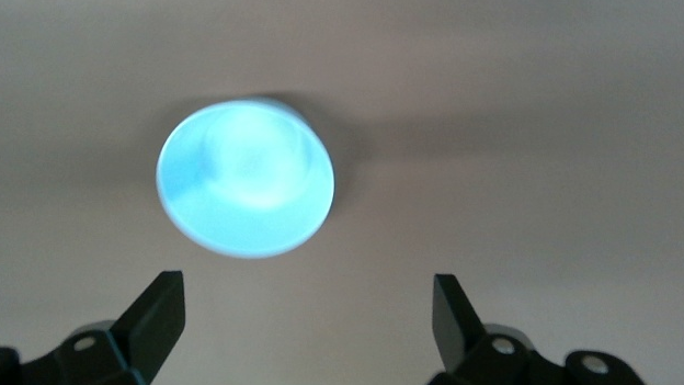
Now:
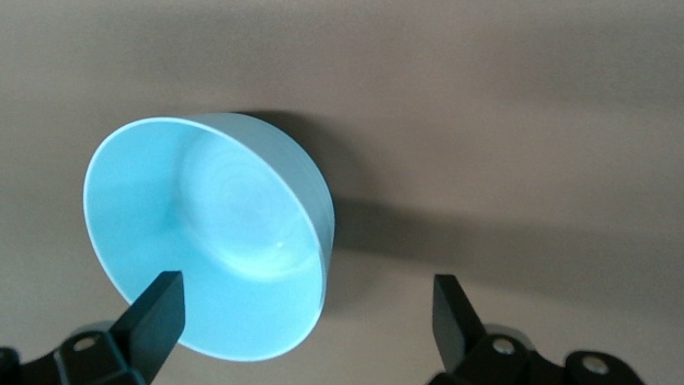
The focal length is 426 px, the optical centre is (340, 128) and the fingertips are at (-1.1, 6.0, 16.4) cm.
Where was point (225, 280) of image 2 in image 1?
[241, 213]
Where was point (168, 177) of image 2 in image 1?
[196, 150]
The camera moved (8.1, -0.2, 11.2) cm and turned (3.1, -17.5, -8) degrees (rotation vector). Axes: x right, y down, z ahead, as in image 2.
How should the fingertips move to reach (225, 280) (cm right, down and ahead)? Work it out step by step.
Match in image 1: (241, 213)
Lens distortion: small
Corrected for the turn = (241, 213) rotated by (-3.1, 17.5, 8) degrees = (360, 229)
Parallax in x = 360 − 225 = 135 px
Pixels from centre = 360 − 340 = 20 px
Depth = (focal length × move right − pixels from centre × move ahead) / parallax = (426 × 8.1 − 20 × 11.2) / 135 = (3450.6 − 224) / 135 = 3226.6 / 135 = 23.9 cm
Right of the camera = (x − centre x) × depth / focal length = (225 − 340) × 23.9 / 426 = -6.5 cm
Down from the camera = (y − centre y) × depth / focal length = (280 − 128) × 23.9 / 426 = 8.5 cm
From the fingertips = (right, down, depth) − fingertips = (-6.5, 8.5, 23.9) − (-1.1, 6.0, 16.4) = (-5.4, 2.5, 7.5) cm
Between the fingers? no
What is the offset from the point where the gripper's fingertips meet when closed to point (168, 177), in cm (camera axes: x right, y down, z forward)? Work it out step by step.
Match in image 1: (196, 150)
Lens distortion: small
Corrected for the turn = (196, 150) rotated by (-3.1, 17.5, 8) degrees = (328, 161)
Parallax in x = 328 − 168 = 160 px
Pixels from centre = 328 − 340 = -12 px
Depth = (focal length × move right − pixels from centre × move ahead) / parallax = (426 × 8.1 − (-12) × 11.2) / 160 = (3450.6 − (-134.4)) / 160 = 3585 / 160 = 22.4 cm
Right of the camera = (x − centre x) × depth / focal length = (168 − 340) × 22.4 / 426 = -9.0 cm
Down from the camera = (y − centre y) × depth / focal length = (177 − 128) × 22.4 / 426 = 2.6 cm
From the fingertips = (right, down, depth) − fingertips = (-9.0, 2.6, 22.4) − (-1.1, 6.0, 16.4) = (-7.9, -3.4, 6.0) cm
Between the fingers? no
